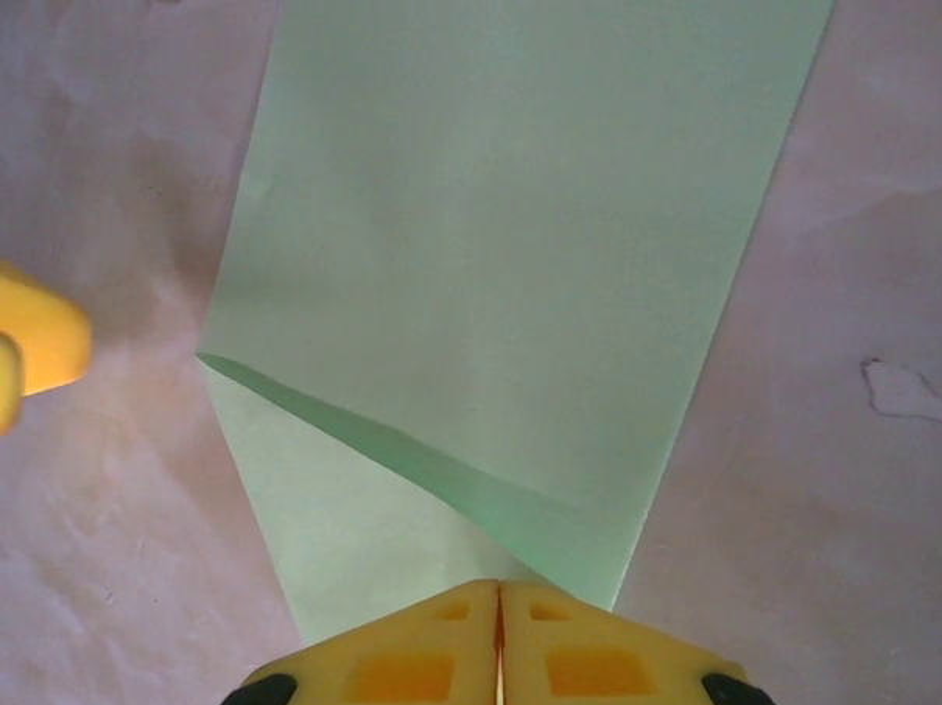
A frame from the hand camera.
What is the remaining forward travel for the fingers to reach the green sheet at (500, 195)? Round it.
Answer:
0.04 metres
